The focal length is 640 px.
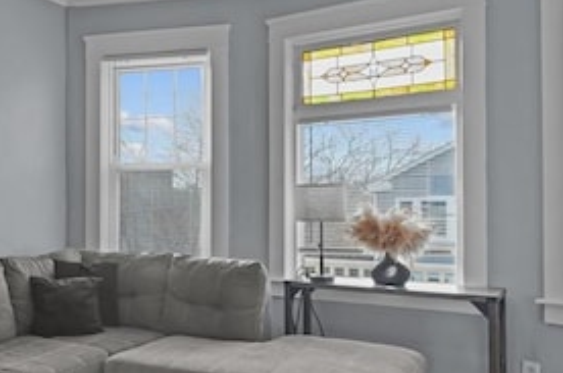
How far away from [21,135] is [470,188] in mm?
2867

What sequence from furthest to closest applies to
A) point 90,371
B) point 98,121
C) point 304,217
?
point 98,121
point 304,217
point 90,371

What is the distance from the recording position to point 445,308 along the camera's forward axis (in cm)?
391

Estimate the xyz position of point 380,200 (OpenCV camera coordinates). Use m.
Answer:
(0.59, 0.10, 4.19)

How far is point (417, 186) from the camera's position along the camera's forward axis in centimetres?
411

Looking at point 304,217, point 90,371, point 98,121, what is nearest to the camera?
point 90,371

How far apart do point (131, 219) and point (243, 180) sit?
91 cm

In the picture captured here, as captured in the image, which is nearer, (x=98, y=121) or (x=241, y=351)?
(x=241, y=351)

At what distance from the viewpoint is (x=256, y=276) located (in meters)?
3.60

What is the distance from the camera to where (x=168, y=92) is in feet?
15.2

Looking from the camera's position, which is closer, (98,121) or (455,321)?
(455,321)

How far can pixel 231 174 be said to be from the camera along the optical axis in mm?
4454

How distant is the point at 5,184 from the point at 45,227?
50 centimetres

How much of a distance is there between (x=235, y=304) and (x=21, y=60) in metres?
2.27

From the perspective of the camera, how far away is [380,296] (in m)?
4.07

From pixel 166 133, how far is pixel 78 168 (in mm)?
720

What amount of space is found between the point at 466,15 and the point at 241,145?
1.55 meters

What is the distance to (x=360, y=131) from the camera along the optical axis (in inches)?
168

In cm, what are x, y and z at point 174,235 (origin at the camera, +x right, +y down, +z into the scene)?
(-78, 36, 455)

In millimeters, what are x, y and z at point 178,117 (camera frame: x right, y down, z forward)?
(-758, -499, 4594)

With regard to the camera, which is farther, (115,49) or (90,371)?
(115,49)

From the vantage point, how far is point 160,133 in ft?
15.1

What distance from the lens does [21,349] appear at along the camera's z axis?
3060mm
